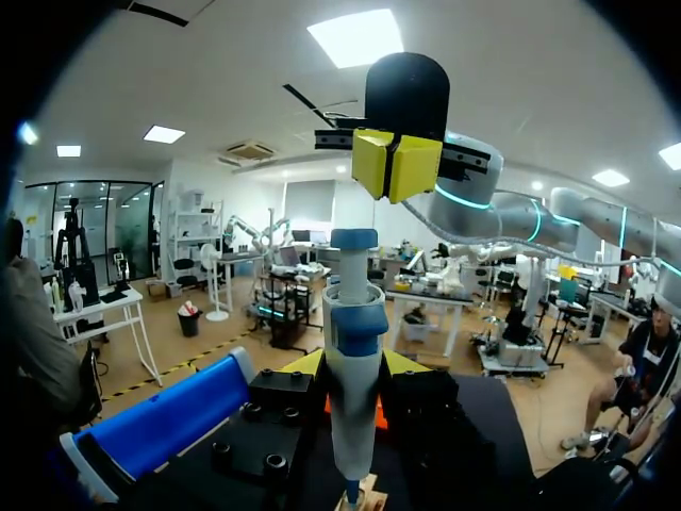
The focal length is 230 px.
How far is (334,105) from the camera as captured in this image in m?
2.08

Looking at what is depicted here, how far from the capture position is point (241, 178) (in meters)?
4.86

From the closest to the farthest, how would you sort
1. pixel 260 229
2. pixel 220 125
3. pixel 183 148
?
1. pixel 220 125
2. pixel 183 148
3. pixel 260 229

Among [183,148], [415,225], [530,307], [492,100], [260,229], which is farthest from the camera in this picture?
[260,229]

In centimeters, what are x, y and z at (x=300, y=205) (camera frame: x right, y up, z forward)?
(-142.9, 169.7, 610.7)

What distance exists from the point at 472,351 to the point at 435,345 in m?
0.45

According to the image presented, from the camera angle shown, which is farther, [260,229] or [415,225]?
[260,229]

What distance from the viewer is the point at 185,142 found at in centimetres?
251.0

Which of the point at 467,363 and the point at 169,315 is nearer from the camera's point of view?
the point at 467,363

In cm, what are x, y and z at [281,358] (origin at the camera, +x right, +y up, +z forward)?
(-65.5, -86.3, 192.6)

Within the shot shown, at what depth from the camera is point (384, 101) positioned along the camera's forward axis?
0.14 meters

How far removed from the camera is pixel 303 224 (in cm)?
612.4

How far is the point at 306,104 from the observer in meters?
2.02

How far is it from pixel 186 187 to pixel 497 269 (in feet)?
21.19

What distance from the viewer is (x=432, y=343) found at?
2.35 m

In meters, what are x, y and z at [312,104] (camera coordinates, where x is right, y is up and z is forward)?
(-0.441, 1.824, 2.051)

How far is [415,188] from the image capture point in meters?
0.09

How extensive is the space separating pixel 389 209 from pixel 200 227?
14.301 ft

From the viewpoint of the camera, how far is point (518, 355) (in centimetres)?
155.4

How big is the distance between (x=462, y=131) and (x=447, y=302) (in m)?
2.26

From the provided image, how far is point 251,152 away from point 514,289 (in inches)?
215.73

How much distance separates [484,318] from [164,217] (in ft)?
19.68

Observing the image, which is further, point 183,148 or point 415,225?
point 415,225
